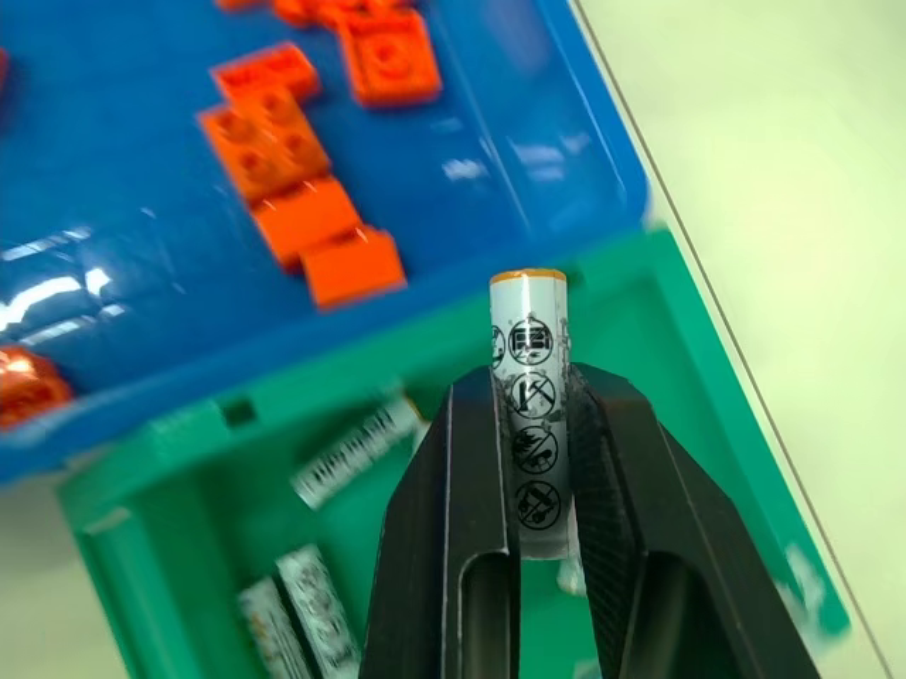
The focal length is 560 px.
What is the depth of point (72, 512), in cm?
13.7
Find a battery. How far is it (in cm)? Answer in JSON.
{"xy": [394, 420], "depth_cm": 18.6}
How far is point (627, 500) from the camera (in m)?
0.06
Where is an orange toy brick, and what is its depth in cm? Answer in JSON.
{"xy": [391, 64], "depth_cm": 21.5}
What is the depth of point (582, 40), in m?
0.18
